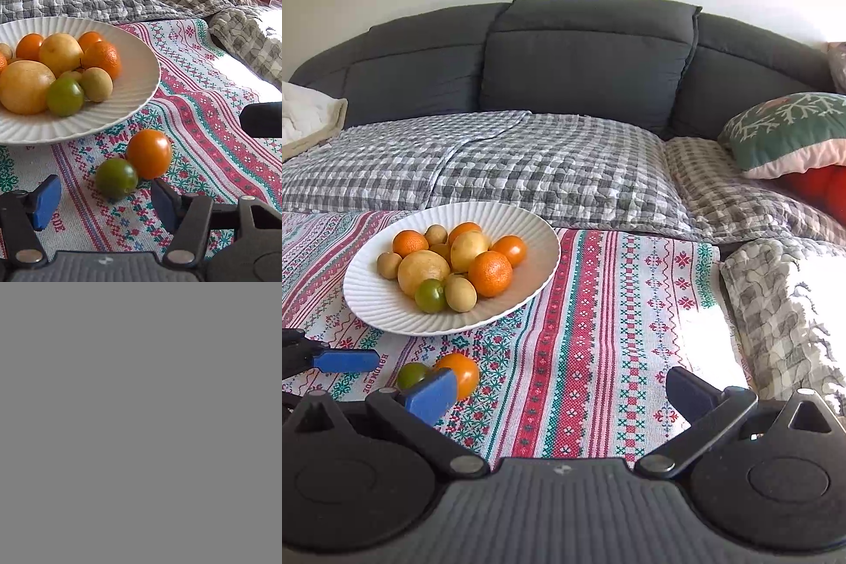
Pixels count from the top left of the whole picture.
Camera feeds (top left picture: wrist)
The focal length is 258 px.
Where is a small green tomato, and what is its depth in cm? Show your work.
Location: (116, 177)
Endpoints: (102, 162), (128, 195)
Apparent span = √((128 - 102)² + (195 - 162)²) = 42 px
Actual span ≈ 2.7 cm
Depth = focal length · actual span / apparent span = 258 · 2.7 / 42 = 16.6 cm
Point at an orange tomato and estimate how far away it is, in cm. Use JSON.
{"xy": [149, 153], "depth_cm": 17.1}
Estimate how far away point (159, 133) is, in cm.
18.1
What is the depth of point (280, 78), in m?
0.294
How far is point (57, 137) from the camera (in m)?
0.147
